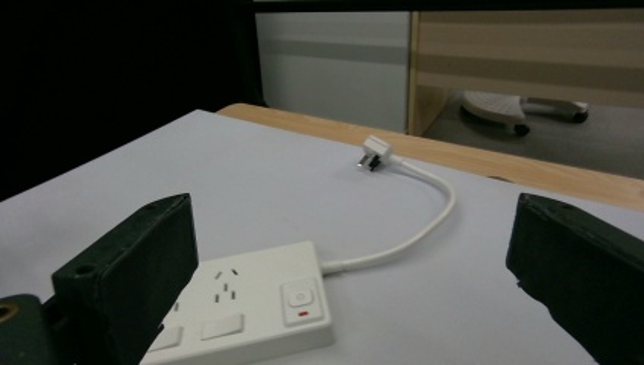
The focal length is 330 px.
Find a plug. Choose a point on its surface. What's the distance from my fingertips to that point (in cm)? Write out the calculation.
Where the fingertips would meet: pixel (347, 201), depth: about 11.2 cm
Plug: pixel (377, 148), depth: about 40.0 cm
Ahead = object depth - fingertip depth = 40.0 - 11.2 = 28.8 cm
Right of the fingertips: about 5.9 cm
Down from the fingertips: about -4.7 cm
Straight-line distance = sqrt(ahead^2 + right^2 + down^2) = sqrt(28.8^2 + 5.9^2 + (-4.7)^2) = 29.8 cm
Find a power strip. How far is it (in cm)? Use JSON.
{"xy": [249, 315], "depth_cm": 23.9}
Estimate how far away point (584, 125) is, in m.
1.648
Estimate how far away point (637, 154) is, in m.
1.408
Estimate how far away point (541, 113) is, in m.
1.792
